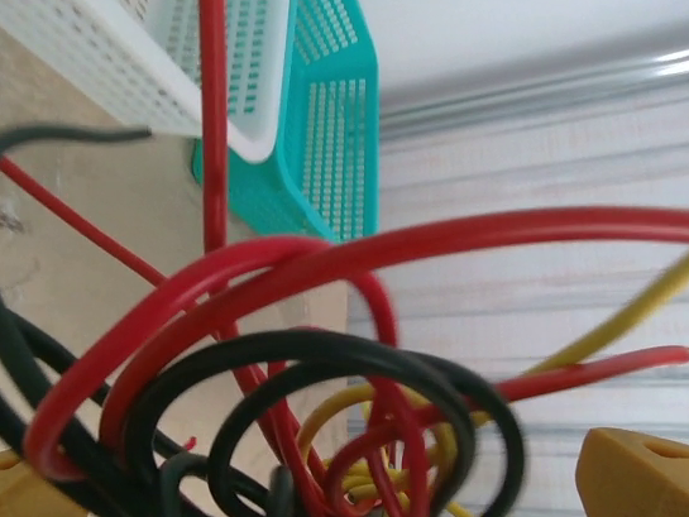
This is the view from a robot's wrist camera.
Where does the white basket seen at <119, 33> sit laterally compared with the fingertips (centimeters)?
9.3 to the left
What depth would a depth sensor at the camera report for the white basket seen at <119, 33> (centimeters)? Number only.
21.8
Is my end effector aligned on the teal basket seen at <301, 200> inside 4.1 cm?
no
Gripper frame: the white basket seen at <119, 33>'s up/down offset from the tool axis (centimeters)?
7.3 up
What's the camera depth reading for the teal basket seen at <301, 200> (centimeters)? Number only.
39.3
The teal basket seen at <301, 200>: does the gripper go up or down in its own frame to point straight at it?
down
